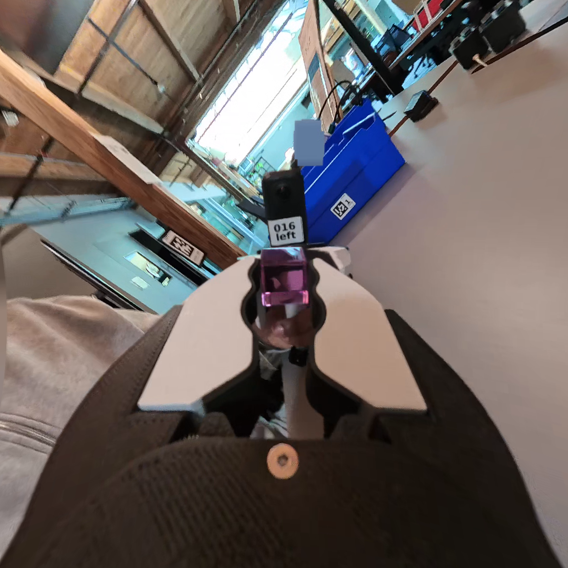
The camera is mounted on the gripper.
**is the camera less than 250 millimetres away from the blue bin at [353, 177]
Return JSON.**
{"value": false}

**How far into the scene is the white table at [484, 233], counting from the camera in mm? Roughly is fine. Return JSON.**
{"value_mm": 225}

**From the camera's viewpoint, is the surface at [509, 32] closer in than the surface at [14, 527]? Return JSON.**
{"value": false}

